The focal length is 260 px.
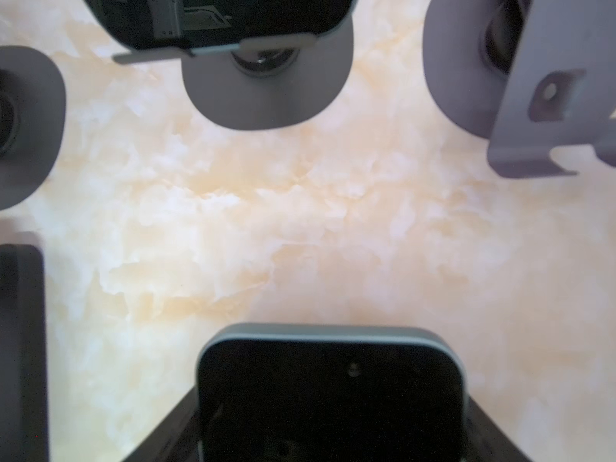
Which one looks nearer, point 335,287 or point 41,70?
point 335,287

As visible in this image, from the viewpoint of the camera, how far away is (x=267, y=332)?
0.224 ft

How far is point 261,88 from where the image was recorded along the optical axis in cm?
12.0

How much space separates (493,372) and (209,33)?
0.14 meters

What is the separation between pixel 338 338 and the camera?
65 mm

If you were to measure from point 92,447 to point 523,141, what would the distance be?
0.653ft

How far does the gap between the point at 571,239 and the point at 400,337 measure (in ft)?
0.28

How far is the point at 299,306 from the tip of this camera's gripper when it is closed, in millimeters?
26

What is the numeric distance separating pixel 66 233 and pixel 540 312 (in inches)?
8.06

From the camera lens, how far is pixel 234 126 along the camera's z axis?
0.395 ft

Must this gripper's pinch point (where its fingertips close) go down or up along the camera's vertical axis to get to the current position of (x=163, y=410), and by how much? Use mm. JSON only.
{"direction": "down", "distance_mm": 19}

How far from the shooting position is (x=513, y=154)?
0.08m

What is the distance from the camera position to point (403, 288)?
3.96 inches

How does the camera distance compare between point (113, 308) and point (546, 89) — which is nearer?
point (546, 89)

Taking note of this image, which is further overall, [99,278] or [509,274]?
[99,278]

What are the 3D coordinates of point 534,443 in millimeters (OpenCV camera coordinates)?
(81, 71, 87)

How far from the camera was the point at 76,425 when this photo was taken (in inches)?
4.52

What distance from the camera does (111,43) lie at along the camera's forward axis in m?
0.14

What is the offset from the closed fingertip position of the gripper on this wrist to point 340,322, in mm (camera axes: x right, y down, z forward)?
(9, -17, 8)

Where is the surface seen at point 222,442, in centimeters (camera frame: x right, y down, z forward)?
(-2.3, 5.4, 7.2)

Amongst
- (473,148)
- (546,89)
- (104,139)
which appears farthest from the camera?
(104,139)

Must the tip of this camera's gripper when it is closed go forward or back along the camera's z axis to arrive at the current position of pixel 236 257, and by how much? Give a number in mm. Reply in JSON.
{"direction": "forward", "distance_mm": 19}

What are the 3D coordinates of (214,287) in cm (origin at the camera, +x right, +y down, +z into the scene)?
(-3.9, 2.2, 11.3)

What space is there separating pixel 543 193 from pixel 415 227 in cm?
5.2

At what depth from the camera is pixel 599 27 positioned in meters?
0.07

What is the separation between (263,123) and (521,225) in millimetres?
115

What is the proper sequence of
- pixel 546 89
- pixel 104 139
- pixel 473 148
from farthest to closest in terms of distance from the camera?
pixel 104 139 > pixel 473 148 > pixel 546 89
